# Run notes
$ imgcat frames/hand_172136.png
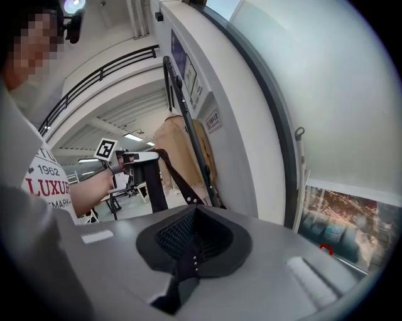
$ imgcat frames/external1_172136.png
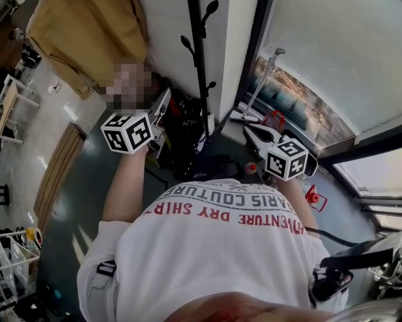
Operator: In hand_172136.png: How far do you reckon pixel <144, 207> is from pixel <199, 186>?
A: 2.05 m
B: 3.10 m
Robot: B: 3.10 m
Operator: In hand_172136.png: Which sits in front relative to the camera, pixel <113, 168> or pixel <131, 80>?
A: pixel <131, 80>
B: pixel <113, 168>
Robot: B: pixel <113, 168>
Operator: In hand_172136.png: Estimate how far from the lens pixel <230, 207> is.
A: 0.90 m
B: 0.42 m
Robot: A: 0.90 m
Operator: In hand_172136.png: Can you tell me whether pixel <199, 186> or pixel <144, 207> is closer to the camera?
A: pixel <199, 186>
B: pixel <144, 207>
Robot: A: pixel <199, 186>
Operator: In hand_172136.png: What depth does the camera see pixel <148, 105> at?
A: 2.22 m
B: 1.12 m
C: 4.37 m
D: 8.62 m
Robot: A: 2.22 m
